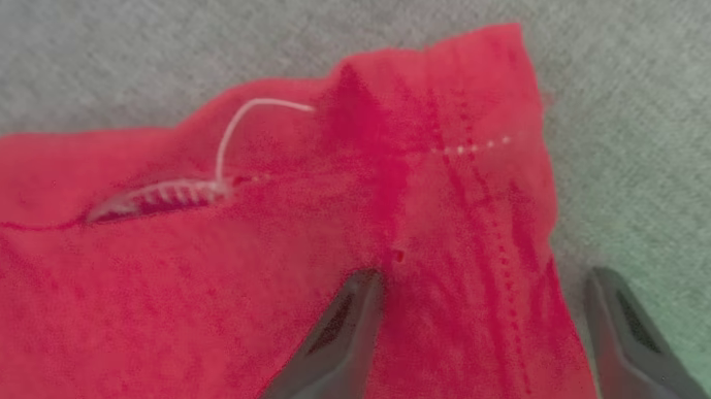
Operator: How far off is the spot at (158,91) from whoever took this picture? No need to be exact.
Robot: 105 mm
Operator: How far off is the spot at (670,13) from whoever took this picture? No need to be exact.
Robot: 90 mm
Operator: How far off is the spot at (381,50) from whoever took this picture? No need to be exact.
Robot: 96 mm
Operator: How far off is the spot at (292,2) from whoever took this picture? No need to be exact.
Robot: 99 mm
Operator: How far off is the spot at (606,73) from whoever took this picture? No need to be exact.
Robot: 92 mm
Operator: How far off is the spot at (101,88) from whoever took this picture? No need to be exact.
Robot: 107 mm
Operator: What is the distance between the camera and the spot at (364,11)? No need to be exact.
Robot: 97 mm
